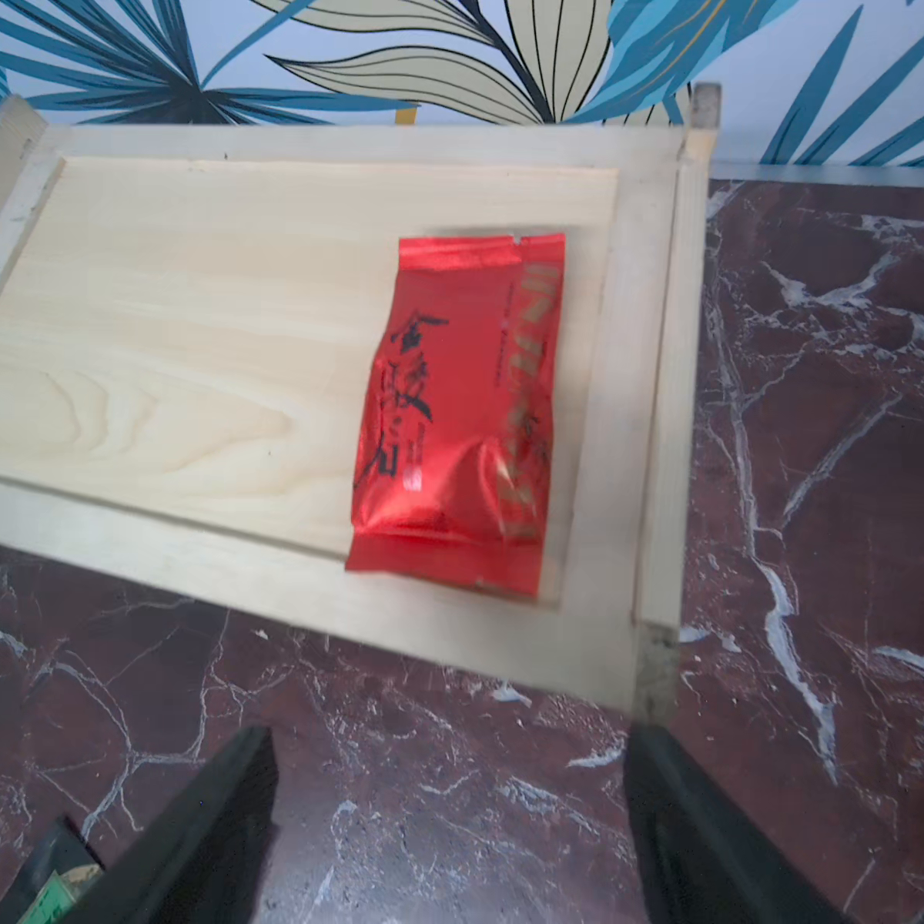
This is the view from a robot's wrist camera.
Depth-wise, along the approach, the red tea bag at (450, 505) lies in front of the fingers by 0.058 m.
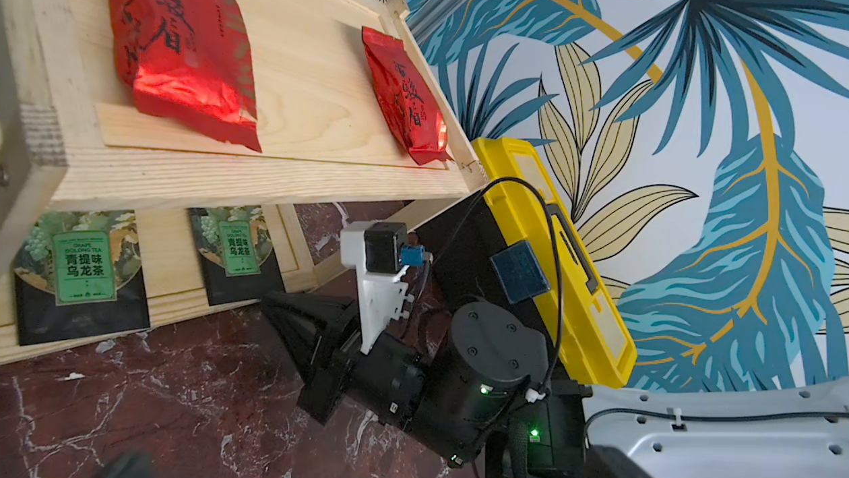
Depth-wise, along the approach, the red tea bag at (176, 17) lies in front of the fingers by 0.137 m.
